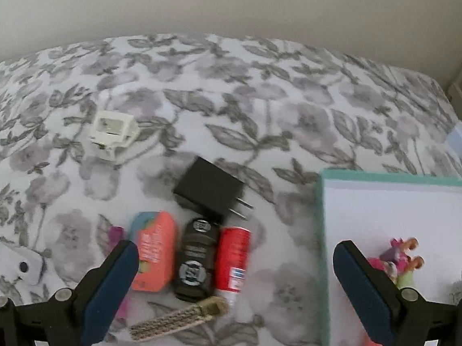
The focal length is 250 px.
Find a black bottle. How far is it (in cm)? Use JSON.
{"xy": [195, 254], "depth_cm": 18.1}
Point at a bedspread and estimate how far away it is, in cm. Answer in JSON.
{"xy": [254, 132], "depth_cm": 27.7}
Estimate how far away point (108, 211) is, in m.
0.221
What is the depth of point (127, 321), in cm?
17.1
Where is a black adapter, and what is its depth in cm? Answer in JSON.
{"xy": [207, 190], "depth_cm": 20.9}
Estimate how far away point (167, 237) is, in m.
0.194
